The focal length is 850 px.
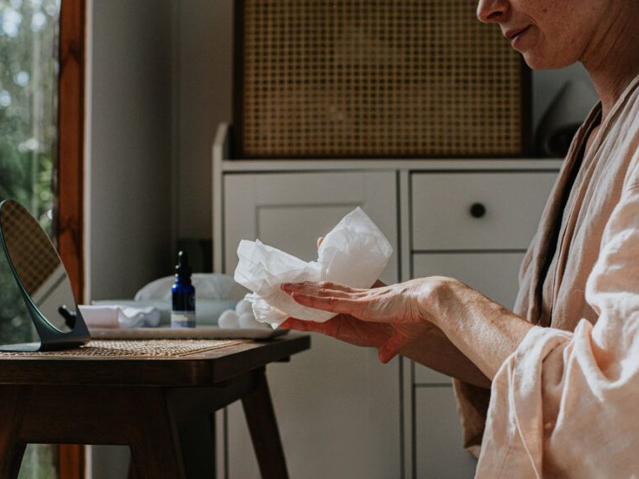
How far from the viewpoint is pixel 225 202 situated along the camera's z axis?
89.8 inches

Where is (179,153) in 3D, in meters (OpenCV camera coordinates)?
(-0.47, -0.29, 2.86)

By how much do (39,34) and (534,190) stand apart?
1296 millimetres

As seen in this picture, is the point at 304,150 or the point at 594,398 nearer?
the point at 594,398

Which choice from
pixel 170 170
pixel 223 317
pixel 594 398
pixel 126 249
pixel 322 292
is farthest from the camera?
pixel 170 170

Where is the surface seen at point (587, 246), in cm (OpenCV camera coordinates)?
(28, 1, 88)

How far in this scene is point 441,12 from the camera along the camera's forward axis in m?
2.35

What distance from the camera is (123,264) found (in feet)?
7.81

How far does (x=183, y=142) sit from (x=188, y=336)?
1.46 meters

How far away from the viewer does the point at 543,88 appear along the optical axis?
2.81 m

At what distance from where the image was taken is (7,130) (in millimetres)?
1770

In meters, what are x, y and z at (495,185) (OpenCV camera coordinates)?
(0.47, -0.15, 2.27)

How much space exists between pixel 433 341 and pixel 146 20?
1743mm

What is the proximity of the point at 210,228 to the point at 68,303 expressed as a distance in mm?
1520

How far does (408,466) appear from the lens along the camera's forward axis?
7.31ft

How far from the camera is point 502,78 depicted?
234cm

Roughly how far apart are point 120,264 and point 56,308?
1075 millimetres

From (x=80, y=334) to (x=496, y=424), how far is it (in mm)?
745

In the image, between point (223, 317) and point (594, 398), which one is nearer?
point (594, 398)

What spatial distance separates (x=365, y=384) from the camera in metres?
2.26

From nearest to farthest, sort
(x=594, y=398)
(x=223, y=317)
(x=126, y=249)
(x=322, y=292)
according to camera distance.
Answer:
(x=594, y=398) < (x=322, y=292) < (x=223, y=317) < (x=126, y=249)

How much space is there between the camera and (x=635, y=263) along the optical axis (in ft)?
2.39

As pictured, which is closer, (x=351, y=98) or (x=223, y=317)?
(x=223, y=317)
